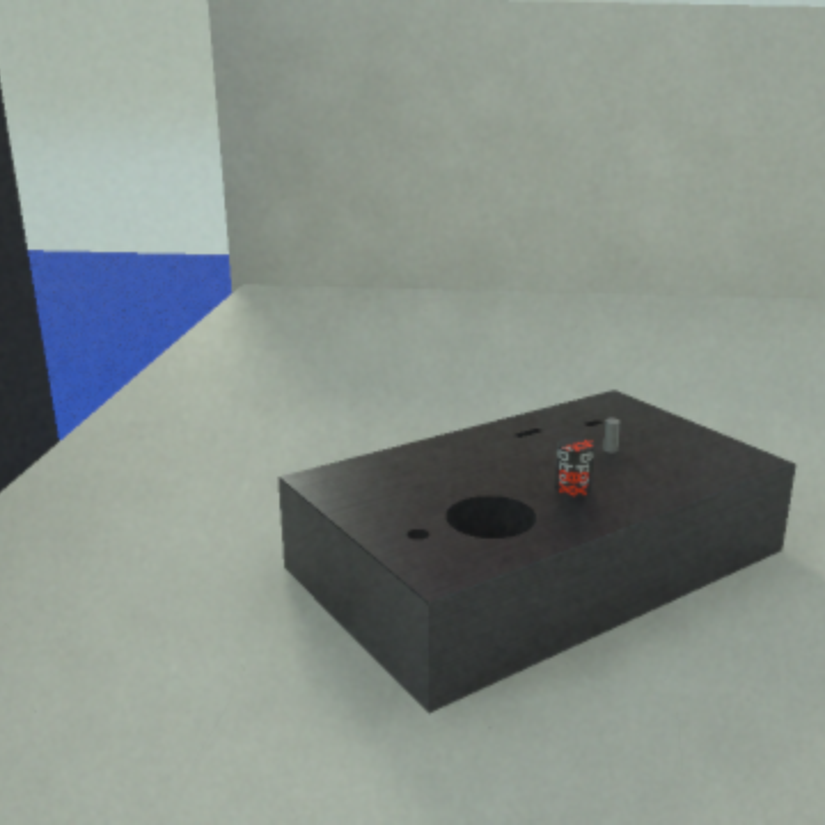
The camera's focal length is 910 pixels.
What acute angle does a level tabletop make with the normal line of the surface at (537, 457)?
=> 90°.
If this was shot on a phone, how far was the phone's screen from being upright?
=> 21°.
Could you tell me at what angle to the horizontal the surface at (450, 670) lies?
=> 90°.
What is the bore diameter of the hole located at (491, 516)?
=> 3.7 cm.
